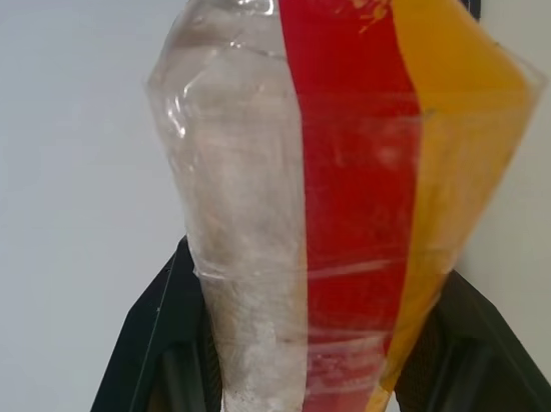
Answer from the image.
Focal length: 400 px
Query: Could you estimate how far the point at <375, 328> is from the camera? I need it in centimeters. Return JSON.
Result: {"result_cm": 6.3}
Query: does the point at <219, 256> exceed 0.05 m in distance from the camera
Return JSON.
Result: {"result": true}
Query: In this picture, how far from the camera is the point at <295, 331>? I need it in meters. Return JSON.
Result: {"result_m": 0.063}
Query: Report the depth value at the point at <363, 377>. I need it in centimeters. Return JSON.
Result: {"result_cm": 6.9}
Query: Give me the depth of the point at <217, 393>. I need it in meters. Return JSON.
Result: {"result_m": 0.074}
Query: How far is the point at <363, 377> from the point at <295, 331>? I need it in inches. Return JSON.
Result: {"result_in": 0.7}
